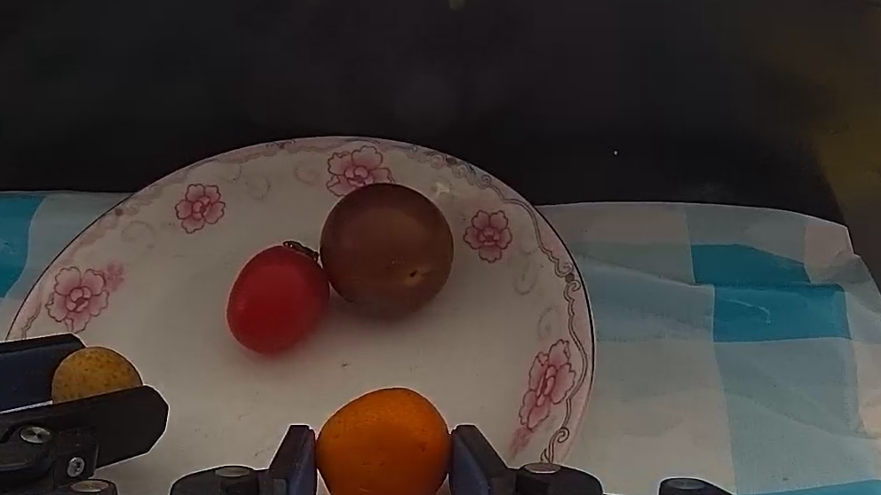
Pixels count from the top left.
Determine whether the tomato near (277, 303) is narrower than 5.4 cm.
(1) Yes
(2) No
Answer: (1)
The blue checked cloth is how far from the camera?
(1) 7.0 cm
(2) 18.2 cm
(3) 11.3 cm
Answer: (2)
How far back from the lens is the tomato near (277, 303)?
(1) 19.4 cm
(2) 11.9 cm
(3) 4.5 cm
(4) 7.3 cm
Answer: (1)
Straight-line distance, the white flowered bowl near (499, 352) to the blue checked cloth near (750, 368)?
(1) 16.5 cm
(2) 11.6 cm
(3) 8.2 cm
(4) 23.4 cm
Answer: (3)
